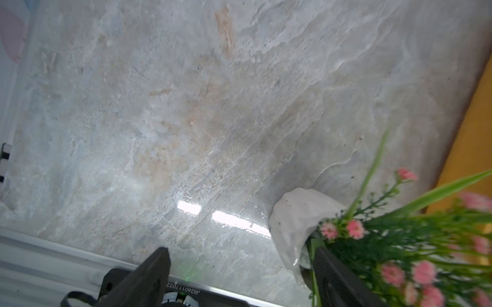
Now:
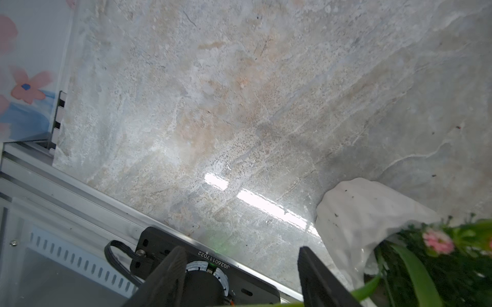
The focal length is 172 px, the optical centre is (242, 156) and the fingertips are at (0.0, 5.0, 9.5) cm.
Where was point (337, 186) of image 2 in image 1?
[282, 198]
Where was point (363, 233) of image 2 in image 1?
[295, 235]
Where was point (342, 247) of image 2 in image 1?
[284, 249]
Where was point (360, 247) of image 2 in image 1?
[294, 246]
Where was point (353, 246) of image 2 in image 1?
[290, 247]
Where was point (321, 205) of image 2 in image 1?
[272, 216]
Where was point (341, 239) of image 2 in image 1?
[283, 242]
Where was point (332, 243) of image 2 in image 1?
[279, 248]
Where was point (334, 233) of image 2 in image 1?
[279, 239]
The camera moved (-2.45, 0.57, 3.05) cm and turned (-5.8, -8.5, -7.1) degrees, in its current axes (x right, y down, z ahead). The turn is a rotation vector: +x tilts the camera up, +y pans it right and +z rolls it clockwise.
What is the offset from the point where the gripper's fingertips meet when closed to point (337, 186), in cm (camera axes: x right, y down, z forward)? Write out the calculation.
In image 1: (282, 198)
Lens distortion: small
Corrected for the turn = (282, 198) rotated by (5.8, 8.5, 7.1) degrees = (304, 188)
Parallax in x = 304 - 337 = -33 px
Pixels from centre = 304 - 242 = 62 px
Depth = (focal length * move right - pixels from centre * move ahead) / parallax = (172 * (-2.45) - 62 * 3.05) / (-33) = (-421.4 - 189.1) / (-33) = -610.5 / (-33) = 18.5 cm
Right of the camera = (x - centre x) * depth / focal length = (337 - 242) * 18.5 / 172 = 10.2 cm
Down from the camera = (y - centre y) * depth / focal length = (186 - 156) * 18.5 / 172 = 3.2 cm
From the fingertips = (right, down, depth) - fingertips = (10.2, 3.2, 18.5) - (0.0, 5.0, 9.5) = (10.2, -1.8, 9.0) cm
Between the fingers? no
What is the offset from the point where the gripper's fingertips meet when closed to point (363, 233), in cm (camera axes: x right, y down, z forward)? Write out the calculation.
In image 1: (295, 235)
Lens distortion: small
Corrected for the turn = (295, 235) rotated by (5.8, 8.5, 7.1) degrees = (312, 226)
Parallax in x = 312 - 363 = -51 px
Pixels from centre = 312 - 242 = 70 px
Depth = (focal length * move right - pixels from centre * move ahead) / parallax = (172 * (-2.45) - 70 * 3.05) / (-51) = (-421.4 - 213.5) / (-51) = -634.9 / (-51) = 12.4 cm
Right of the camera: about 8.7 cm
Down from the camera: about 5.3 cm
From the fingertips = (right, down, depth) - fingertips = (8.7, 5.3, 12.4) - (0.0, 5.0, 9.5) = (8.7, 0.3, 2.9) cm
Between the fingers? no
